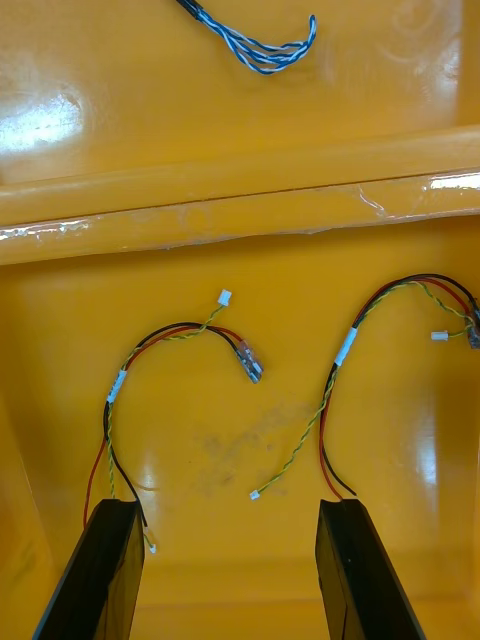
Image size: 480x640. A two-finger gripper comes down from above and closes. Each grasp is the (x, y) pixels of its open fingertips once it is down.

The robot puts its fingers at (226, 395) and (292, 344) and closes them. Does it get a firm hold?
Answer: Yes

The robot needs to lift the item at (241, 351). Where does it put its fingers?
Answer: [[230, 373], [269, 345]]

